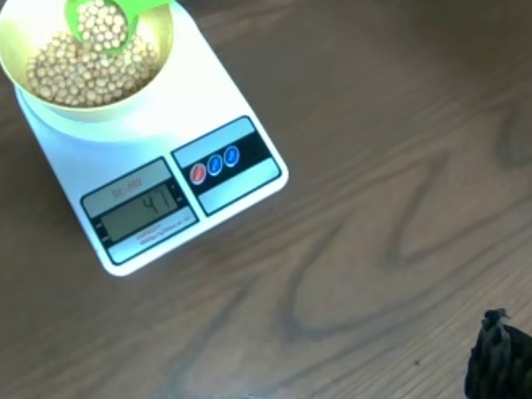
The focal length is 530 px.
Prompt: Lateral offset, tool tip to the pale yellow bowl seen at (33, 21)?
Response: Left 14.0 cm

Prompt: Lateral offset, tool tip to the display seen at (151, 206)?
Response: Left 5.5 cm

Prompt: Lateral offset, tool tip to the white scale seen at (166, 169)?
Response: Left 4.6 cm

Prompt: How far must I push the gripper forward so the fingertips line up with the display seen at (151, 206)?
Response: Approx. 25.3 cm

Prompt: How far must the jaws travel forward to reach the level of the white scale seen at (166, 169)?
Response: Approx. 27.1 cm

Prompt: If I'm looking through this camera, how far away is the pale yellow bowl seen at (33, 21)?
Response: Approx. 37.5 cm

